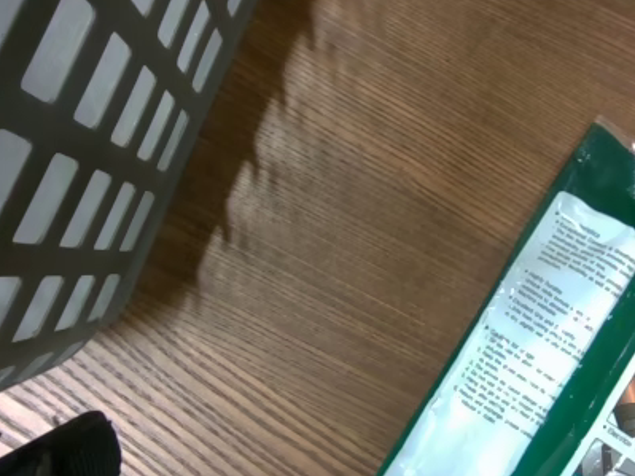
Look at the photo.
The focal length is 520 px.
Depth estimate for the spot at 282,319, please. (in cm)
26.3 cm.

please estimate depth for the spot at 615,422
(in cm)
21.9 cm.

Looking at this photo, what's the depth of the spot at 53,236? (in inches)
6.7 in.

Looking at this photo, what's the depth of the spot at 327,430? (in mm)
255 mm.

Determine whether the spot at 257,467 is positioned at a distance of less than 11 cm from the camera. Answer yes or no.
No.

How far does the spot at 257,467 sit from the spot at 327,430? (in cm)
3.9 cm.

